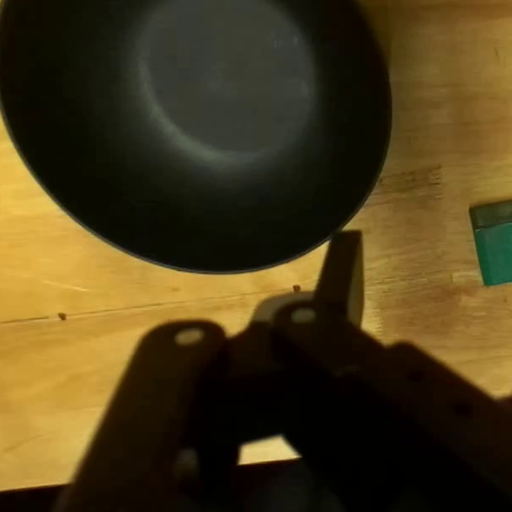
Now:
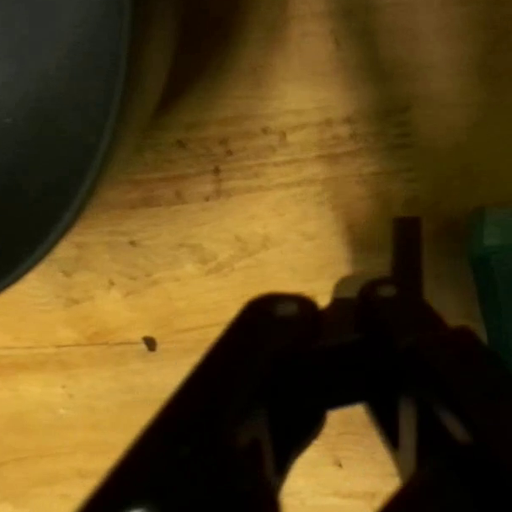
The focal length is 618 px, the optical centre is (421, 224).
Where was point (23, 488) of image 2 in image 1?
hidden
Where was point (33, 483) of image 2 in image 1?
hidden
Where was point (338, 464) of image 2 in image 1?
hidden
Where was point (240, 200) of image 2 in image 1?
hidden
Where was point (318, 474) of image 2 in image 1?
hidden
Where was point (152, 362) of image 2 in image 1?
hidden
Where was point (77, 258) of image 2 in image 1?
hidden
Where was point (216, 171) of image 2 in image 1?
hidden
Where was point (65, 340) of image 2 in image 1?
[252, 289]
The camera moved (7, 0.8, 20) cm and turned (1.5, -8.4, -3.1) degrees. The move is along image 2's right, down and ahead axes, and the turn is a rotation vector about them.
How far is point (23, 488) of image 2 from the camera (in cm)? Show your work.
Same point in image 1: hidden, so can't triangulate
Estimated depth ~ 24.2 cm
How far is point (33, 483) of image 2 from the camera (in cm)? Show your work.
Same point in image 1: hidden, so can't triangulate
Estimated depth ~ 24.0 cm
